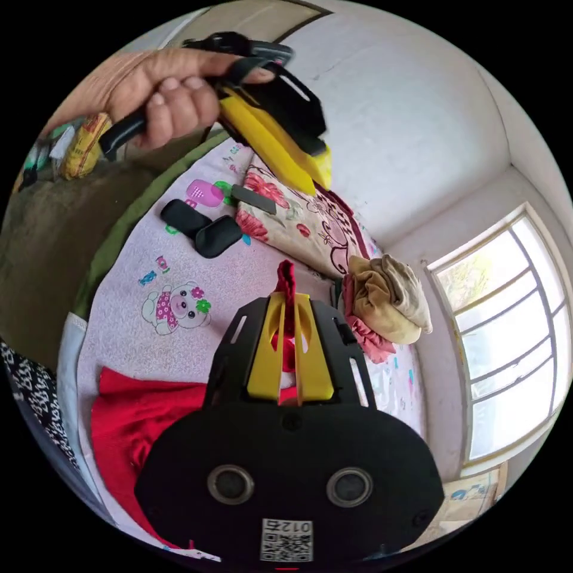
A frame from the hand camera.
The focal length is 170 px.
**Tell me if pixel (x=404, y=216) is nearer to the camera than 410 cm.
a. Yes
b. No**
a

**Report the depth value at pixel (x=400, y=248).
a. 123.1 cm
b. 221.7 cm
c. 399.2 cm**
b

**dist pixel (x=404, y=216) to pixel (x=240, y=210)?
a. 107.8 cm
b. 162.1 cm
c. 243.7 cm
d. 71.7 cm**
c

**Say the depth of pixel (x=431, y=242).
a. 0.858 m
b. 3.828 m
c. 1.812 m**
c

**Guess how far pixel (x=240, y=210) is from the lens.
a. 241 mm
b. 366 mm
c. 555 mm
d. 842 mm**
c

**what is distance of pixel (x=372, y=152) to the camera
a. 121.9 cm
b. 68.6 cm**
a

